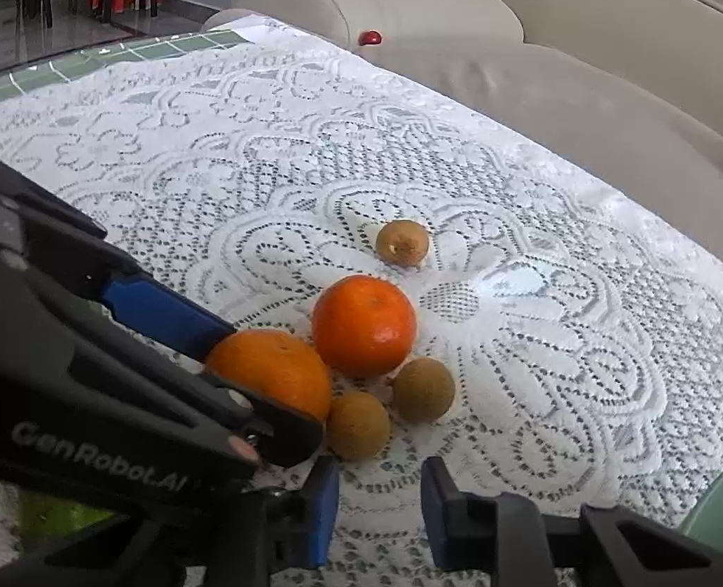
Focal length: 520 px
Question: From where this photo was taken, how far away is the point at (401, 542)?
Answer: 16.9 cm

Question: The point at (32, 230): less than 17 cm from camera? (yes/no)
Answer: yes

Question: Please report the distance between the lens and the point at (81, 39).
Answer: 203.4 cm

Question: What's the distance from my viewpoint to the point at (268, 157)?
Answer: 35.8 cm

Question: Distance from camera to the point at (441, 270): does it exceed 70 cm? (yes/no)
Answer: no

